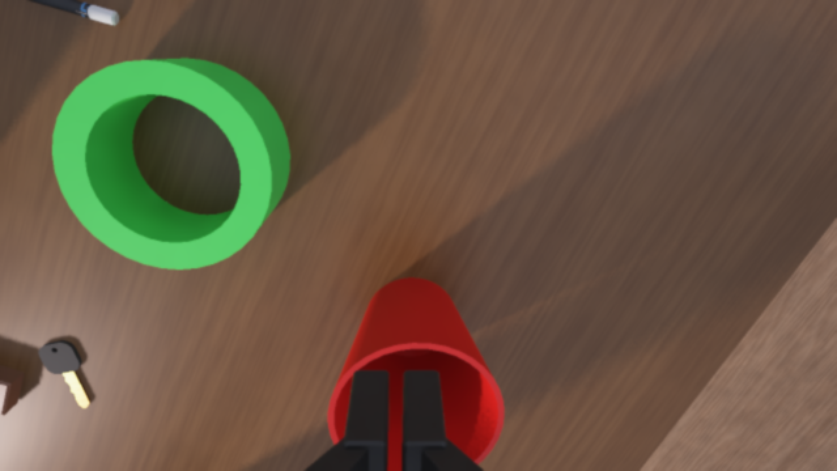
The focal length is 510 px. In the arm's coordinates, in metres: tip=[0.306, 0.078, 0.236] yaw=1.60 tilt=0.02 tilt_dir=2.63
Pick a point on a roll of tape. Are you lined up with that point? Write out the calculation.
Roll of tape: at (117, 177)
Spot straight below the gripper: (396, 181)
Offset right in the image ≈ -0.154 m
Offset up in the image ≈ 0.005 m
Image right, in the arm's axes = (cos(yaw), sin(yaw)) = (cos(1.60), sin(1.60)) = (-0.029, 1.000)
Image up, in the arm's axes = (-sin(yaw), cos(yaw)) = (-1.000, -0.029)
Move = offset right × image right + offset up × image up = -0.154 × (-0.029, 1.000) + 0.005 × (-1.000, -0.029) = (-0.001, -0.154) m
Target = tip + move = (0.306, 0.078) + (-0.001, -0.154) = (0.305, -0.076) m
Length of the move = √((-0.001)² + (-0.154)²) = 0.154 m
Lined up (within 0.02 m)? 0.154 ≥ 0.02, so no
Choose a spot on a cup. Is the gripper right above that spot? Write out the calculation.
Cup: at (423, 326)
Spot straight below the gripper: (396, 181)
Offset right in the image ≈ 0.014 m
Offset up in the image ≈ -0.053 m
Image right, in the arm's axes = (cos(yaw), sin(yaw)) = (cos(1.60), sin(1.60)) = (-0.029, 1.000)
Image up, in the arm's axes = (-sin(yaw), cos(yaw)) = (-1.000, -0.029)
Move = offset right × image right + offset up × image up = 0.014 × (-0.029, 1.000) + (-0.053) × (-1.000, -0.029) = (0.053, 0.016) m
Target = tip + move = (0.306, 0.078) + (0.053, 0.016) = (0.359, 0.094) m
Length of the move = √(0.053² + 0.016²) = 0.055 m
Lined up (within 0.02 m)? 0.055 ≥ 0.02, so no
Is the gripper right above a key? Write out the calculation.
Key: at (66, 366)
Spot straight below the gripper: (396, 181)
Offset right in the image ≈ -0.221 m
Offset up in the image ≈ -0.132 m
Image right, in the arm's axes = (cos(yaw), sin(yaw)) = (cos(1.60), sin(1.60)) = (-0.029, 1.000)
Image up, in the arm's axes = (-sin(yaw), cos(yaw)) = (-1.000, -0.029)
Move = offset right × image right + offset up × image up = -0.221 × (-0.029, 1.000) + (-0.132) × (-1.000, -0.029) = (0.138, -0.217) m
Target = tip + move = (0.306, 0.078) + (0.138, -0.217) = (0.444, -0.139) m
Length of the move = √(0.138² + (-0.217)²) = 0.257 m
Lined up (within 0.02 m)? 0.257 ≥ 0.02, so no
